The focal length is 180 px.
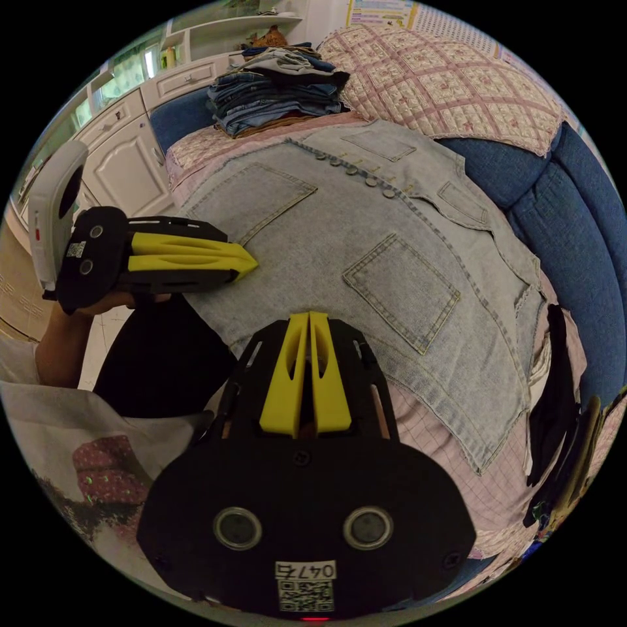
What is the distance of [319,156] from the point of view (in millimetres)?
357

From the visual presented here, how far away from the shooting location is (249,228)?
0.27 m

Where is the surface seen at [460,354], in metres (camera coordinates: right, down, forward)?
(0.213, 0.052, 0.220)

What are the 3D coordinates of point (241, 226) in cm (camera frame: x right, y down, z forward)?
(-12.6, -15.6, 27.6)

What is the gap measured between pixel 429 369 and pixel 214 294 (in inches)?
12.01

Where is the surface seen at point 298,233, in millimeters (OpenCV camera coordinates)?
(-28, -133, 269)

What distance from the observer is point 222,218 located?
0.934 ft

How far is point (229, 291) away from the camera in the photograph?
240mm

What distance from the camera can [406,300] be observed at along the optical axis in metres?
0.24

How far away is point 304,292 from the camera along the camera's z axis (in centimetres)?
24.2

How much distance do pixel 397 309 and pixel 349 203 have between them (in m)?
0.21

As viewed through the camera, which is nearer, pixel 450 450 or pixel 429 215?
pixel 450 450

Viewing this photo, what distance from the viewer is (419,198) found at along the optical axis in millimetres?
325

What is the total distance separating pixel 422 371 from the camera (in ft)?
0.66

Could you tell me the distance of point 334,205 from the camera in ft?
0.96

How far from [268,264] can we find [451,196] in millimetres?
514

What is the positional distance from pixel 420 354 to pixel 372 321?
7.7 cm

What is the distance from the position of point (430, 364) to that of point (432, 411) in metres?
0.06

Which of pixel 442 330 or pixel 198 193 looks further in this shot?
pixel 198 193

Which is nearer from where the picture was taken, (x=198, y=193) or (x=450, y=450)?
(x=450, y=450)

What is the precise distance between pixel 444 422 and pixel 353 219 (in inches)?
13.15
